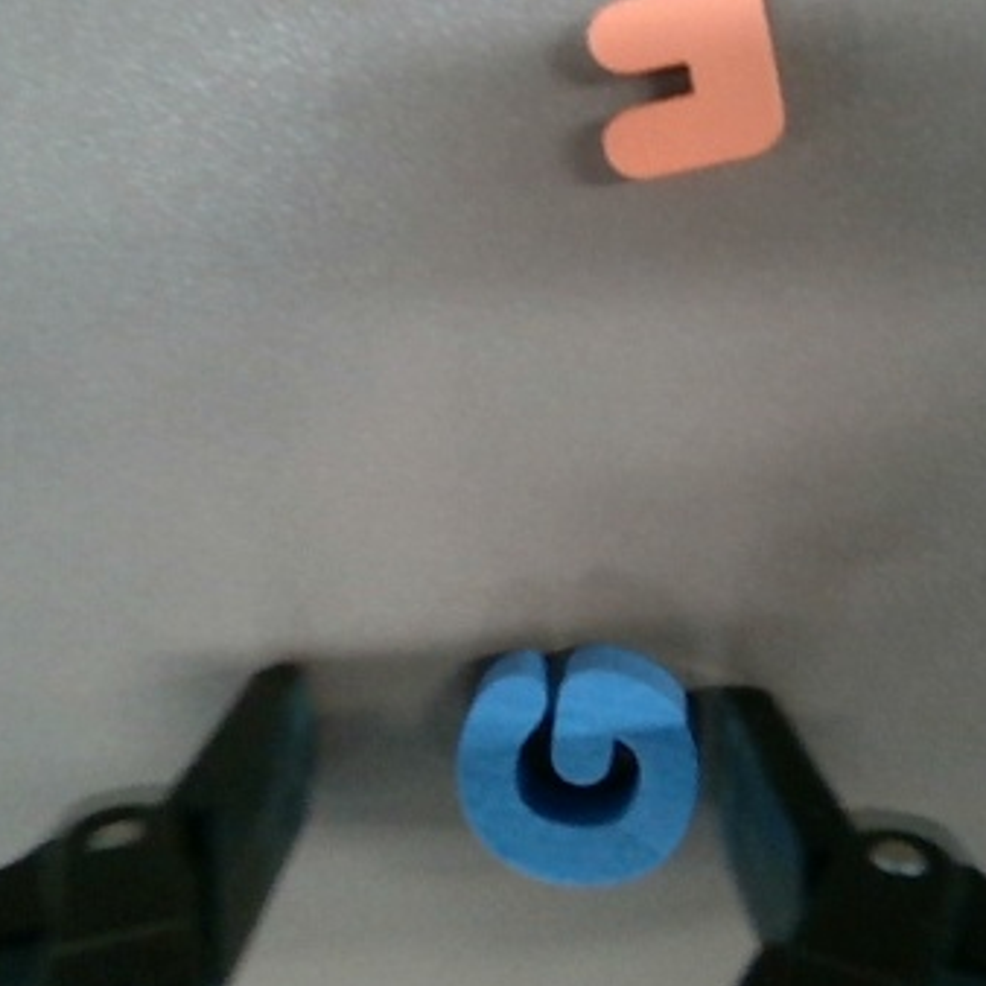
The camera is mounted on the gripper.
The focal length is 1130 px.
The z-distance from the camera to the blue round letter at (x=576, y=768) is 0.144 metres.
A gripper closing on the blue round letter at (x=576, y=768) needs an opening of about 0.031 metres.
